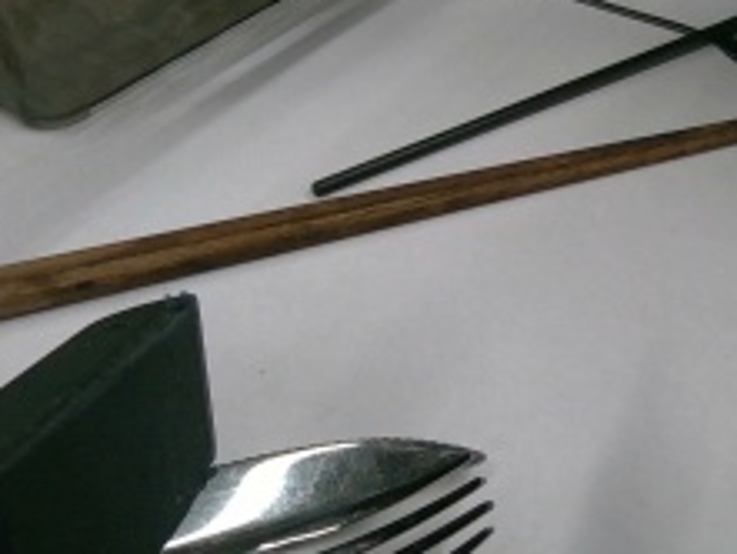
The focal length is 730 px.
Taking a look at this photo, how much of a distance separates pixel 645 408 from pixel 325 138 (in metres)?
0.128

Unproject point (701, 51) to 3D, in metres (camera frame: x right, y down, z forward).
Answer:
(0.138, -0.094, 0.281)

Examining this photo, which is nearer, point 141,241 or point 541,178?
point 141,241

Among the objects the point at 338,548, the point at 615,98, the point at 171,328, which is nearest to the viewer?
the point at 171,328

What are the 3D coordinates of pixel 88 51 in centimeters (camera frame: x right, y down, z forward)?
(-7.9, -6.5, 22.5)

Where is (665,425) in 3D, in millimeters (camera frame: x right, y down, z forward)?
(70, 35, 163)

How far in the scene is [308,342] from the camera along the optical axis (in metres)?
0.179

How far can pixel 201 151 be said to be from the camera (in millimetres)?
226

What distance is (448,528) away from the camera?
146 mm

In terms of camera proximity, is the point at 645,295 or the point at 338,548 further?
the point at 645,295

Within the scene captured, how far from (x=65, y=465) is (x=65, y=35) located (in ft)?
0.594

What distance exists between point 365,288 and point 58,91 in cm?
10.9

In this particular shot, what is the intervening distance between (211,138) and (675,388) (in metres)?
0.153

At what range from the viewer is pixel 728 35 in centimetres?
28.6

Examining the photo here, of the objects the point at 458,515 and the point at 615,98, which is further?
the point at 615,98

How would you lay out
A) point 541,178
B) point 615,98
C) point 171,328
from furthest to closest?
1. point 615,98
2. point 541,178
3. point 171,328

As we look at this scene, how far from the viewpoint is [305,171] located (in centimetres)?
22.2

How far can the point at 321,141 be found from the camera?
232mm

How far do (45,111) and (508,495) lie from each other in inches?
6.70

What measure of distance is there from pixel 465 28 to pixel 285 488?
0.661 ft

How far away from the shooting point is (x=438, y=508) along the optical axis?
0.487 feet

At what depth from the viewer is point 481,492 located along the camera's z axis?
152 millimetres

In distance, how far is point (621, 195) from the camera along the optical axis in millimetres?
219
